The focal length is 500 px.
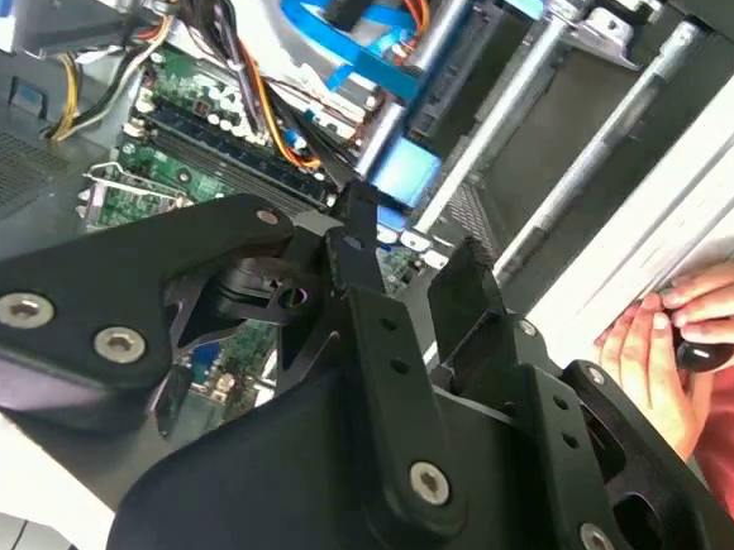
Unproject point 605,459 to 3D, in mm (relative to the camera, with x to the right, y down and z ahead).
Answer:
(50, 39, 104)

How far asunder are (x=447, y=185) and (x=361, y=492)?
18.4cm

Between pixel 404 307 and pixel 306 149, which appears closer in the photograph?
pixel 404 307

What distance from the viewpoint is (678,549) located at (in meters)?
0.082

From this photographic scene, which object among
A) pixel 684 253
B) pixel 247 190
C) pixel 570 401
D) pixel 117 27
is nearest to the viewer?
pixel 570 401

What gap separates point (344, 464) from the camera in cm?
6.9

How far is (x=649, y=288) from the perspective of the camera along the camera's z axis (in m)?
0.440

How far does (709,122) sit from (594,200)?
23.1 centimetres

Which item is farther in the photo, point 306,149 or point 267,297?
point 306,149

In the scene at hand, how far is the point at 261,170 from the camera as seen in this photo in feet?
1.190

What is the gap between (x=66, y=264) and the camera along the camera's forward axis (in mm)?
72

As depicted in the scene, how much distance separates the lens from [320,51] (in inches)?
13.68

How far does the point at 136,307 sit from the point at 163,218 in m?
0.025

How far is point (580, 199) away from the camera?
0.212 metres

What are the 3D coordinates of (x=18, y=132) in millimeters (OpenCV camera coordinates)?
(-242, -99, 348)

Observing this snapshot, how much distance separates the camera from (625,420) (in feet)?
0.333

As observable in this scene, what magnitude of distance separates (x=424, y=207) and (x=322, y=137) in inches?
4.02

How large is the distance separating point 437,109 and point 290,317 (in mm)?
142

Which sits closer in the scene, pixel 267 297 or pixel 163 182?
pixel 267 297

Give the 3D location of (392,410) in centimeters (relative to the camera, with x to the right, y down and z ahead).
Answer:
(0.4, 1.9, 7.1)

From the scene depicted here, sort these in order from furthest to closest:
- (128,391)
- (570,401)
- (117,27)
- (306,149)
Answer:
(306,149) > (117,27) > (570,401) > (128,391)

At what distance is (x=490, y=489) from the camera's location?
74mm

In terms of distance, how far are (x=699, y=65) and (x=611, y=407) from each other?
5.97 inches
